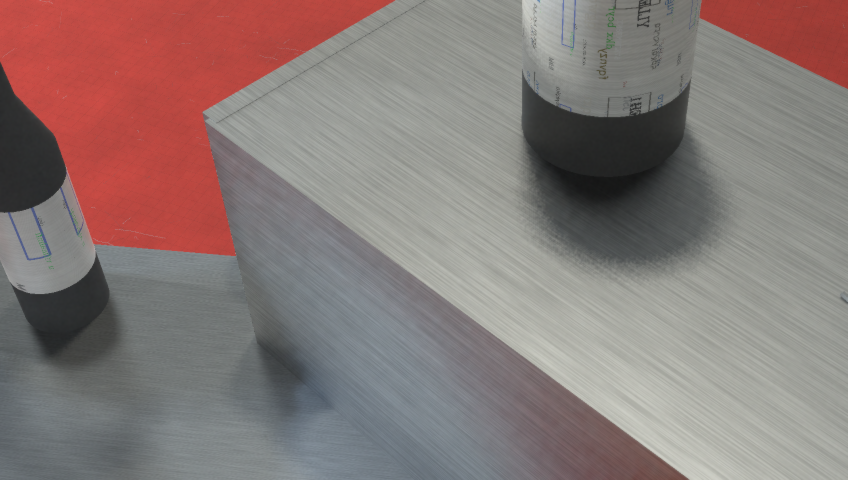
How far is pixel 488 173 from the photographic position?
63.2 centimetres

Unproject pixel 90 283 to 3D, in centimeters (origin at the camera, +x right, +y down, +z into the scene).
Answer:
(-22.7, 3.0, 81.9)

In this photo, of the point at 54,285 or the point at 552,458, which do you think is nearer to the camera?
the point at 552,458

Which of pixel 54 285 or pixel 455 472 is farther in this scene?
pixel 54 285

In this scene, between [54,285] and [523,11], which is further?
[54,285]

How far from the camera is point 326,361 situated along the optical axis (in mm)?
733

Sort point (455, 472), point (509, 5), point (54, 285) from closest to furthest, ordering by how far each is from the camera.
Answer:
point (455, 472)
point (509, 5)
point (54, 285)

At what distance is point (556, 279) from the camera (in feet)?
1.890

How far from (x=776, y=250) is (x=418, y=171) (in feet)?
0.611

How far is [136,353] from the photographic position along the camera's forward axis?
81.2 cm

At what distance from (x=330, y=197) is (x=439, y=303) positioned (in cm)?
9.0

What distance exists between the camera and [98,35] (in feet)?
3.543

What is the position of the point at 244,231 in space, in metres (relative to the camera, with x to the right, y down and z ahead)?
(-0.107, -0.005, 0.720)

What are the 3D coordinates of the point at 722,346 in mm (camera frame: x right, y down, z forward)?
(134, 48, 542)

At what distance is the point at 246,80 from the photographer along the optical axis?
102.1 centimetres

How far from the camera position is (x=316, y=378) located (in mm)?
763

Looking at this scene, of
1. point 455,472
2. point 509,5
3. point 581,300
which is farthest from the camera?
point 509,5

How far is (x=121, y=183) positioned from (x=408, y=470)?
0.359 metres

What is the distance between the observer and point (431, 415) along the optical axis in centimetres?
65.7

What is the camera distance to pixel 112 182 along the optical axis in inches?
36.95

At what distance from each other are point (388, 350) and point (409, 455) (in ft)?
0.298

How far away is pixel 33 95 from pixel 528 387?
631 mm

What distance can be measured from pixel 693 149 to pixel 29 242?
1.371 ft
